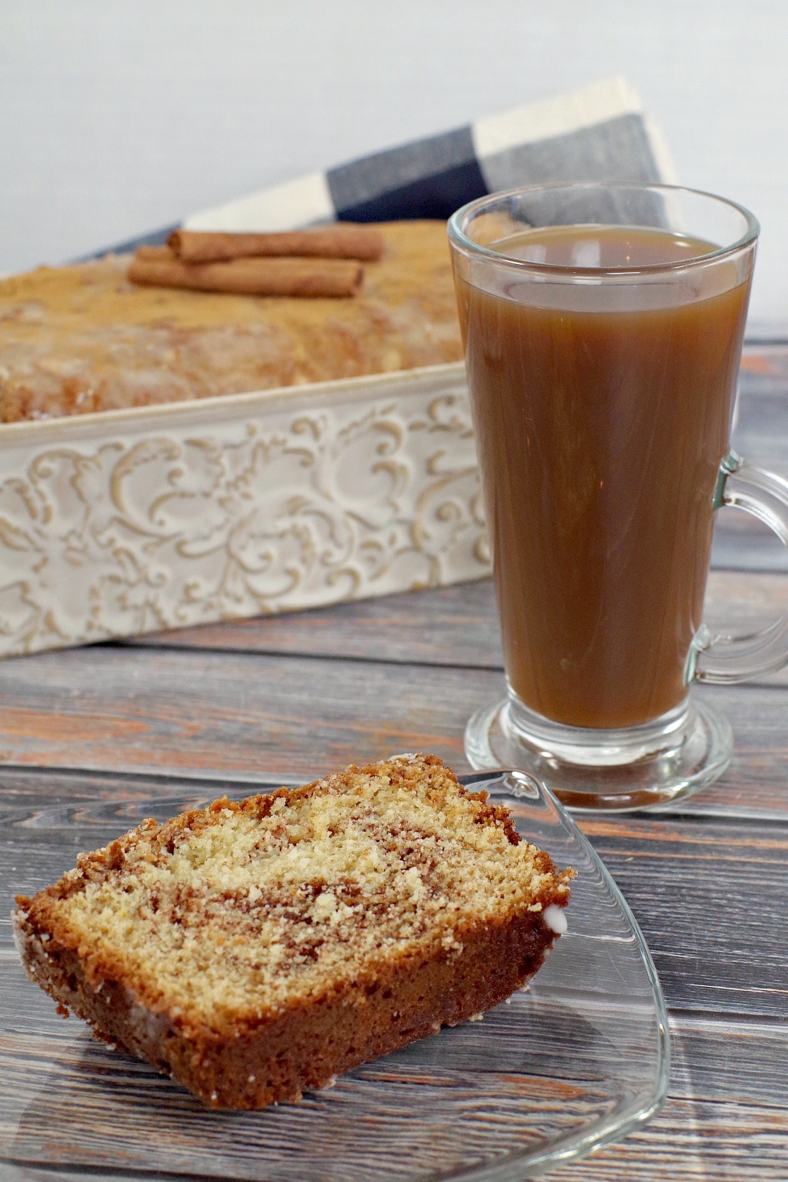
[request] More than 400 millimetres between the camera and the cinnamon stick near (252, 276)?
[reply] yes
[request] Estimate the camera's range to the white and black striped towel near (459, 168). Report lengths in millimetres.
[reply] roughly 661 millimetres
[request] What distance is the foot of glass mug near (605, 756) from the camera at? Report lengths in millimetres.
[reply] roughly 468 millimetres
[request] Tell me how far into the scene the spot at pixel (366, 740) sits, measured from the camera. Report lengths in millimetres.
[reply] roughly 492 millimetres
[request] What's the z-distance of the spot at pixel (777, 209) from the camera? Report lengths in millimetres.
[reply] roughly 784 millimetres
[request] distance camera the spot at pixel (567, 388)
Report lengths in millimetres.
[reply] roughly 423 millimetres
